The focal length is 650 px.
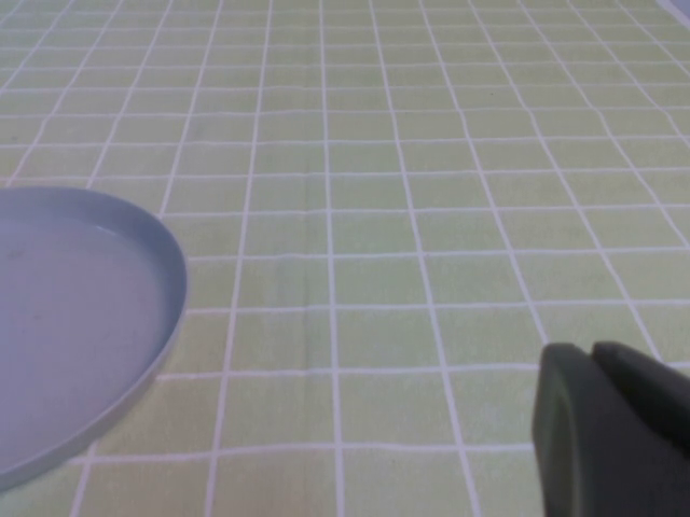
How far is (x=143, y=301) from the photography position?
1.078ft

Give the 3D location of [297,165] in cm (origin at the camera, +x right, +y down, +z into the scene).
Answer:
(-3.0, -7.1, 43.2)

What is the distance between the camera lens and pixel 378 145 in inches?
17.82

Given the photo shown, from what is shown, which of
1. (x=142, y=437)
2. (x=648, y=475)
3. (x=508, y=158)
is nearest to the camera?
(x=648, y=475)

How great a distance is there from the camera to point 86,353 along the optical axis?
0.303 m

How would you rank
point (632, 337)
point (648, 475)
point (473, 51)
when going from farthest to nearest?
point (473, 51) → point (632, 337) → point (648, 475)

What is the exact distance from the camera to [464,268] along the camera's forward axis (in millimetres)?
356

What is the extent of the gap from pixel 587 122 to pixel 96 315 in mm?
362

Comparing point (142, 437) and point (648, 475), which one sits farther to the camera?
point (142, 437)

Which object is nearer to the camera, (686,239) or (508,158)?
(686,239)

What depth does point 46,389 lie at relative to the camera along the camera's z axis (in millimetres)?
288

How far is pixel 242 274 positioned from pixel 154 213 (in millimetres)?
78

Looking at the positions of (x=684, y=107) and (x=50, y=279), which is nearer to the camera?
(x=50, y=279)

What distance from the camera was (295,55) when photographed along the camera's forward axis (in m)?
0.564

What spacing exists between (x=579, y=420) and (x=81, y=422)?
0.237m

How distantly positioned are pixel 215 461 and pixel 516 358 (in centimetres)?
14.5

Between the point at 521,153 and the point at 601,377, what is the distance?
0.369 m

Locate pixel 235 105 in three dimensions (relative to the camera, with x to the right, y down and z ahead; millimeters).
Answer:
(-81, -127, 495)

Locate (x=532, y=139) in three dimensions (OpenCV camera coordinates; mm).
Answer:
(133, -94, 462)

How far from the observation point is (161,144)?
449 millimetres

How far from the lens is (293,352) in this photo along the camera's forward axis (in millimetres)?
308

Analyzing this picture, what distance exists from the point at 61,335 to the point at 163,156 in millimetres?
167

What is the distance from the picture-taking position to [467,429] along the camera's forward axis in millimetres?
278
